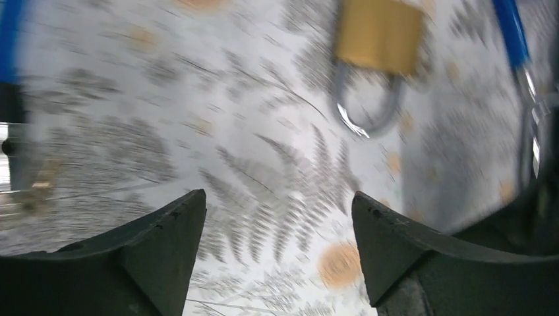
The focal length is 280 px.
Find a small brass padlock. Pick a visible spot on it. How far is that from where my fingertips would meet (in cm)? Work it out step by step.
Where the fingertips would meet: pixel (276, 196), depth: about 14.9 cm
Small brass padlock: pixel (381, 23), depth: about 20.1 cm
Ahead = object depth - fingertip depth = 20.1 - 14.9 = 5.2 cm
Right of the fingertips: about 7.4 cm
Down from the fingertips: about -11.7 cm
Distance = sqrt(ahead^2 + right^2 + down^2) = sqrt(5.2^2 + 7.4^2 + (-11.7)^2) = 14.8 cm
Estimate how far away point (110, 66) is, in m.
0.178
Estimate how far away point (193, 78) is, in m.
0.191
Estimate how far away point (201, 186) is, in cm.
20.1
